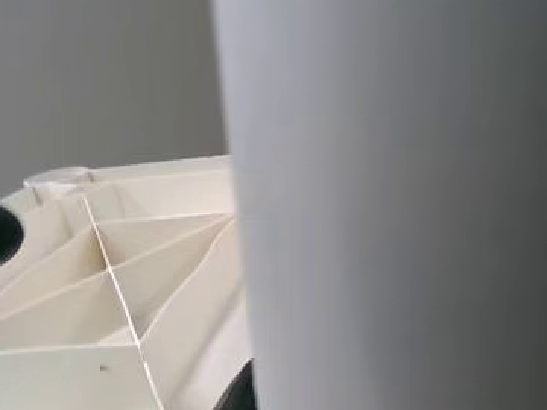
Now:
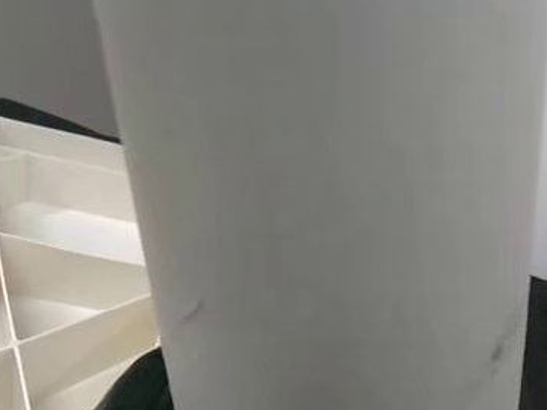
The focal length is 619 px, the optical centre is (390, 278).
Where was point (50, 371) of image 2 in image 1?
[139, 291]
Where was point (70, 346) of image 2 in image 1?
[150, 273]
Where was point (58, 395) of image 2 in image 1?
[148, 306]
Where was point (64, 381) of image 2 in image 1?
[151, 297]
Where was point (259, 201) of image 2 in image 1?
out of view
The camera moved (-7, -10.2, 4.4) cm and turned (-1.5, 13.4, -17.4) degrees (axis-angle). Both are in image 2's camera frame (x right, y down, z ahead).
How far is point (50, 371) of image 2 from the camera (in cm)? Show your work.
Same point in image 1: (139, 291)
Lens distortion: small
Without the rotation = (139, 291) rotated by (1.5, -13.4, 17.4) degrees = (-37, 166)
Disparity in y = 166 - 371 = -205 px
Pixels from centre = 166 - 278 = -112 px
Depth = (focal length * move down - pixels from centre * move ahead) / disparity = (619 * (-10.2) - (-112) * 4.4) / (-205) = (-6313.8 - (-492.8)) / (-205) = -5821 / (-205) = 28.4 cm
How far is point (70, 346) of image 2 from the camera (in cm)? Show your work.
Same point in image 1: (150, 273)
Lens distortion: small
Without the rotation = (150, 273) rotated by (1.5, -13.4, 17.4) degrees = (-18, 150)
Disparity in y = 150 - 346 = -196 px
Pixels from centre = 150 - 278 = -128 px
Depth = (focal length * move down - pixels from centre * move ahead) / disparity = (619 * (-10.2) - (-128) * 4.4) / (-196) = (-6313.8 - (-563.2)) / (-196) = -5750.6 / (-196) = 29.3 cm
